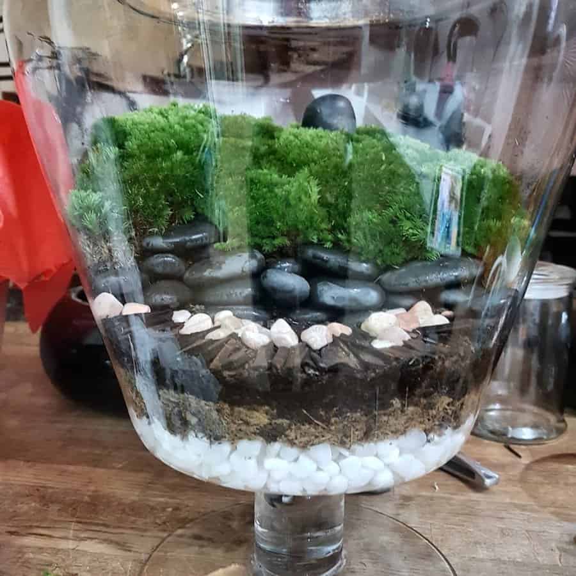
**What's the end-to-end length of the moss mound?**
8.9 in

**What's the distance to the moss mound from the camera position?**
19.5 in

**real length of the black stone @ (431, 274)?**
2.1 in

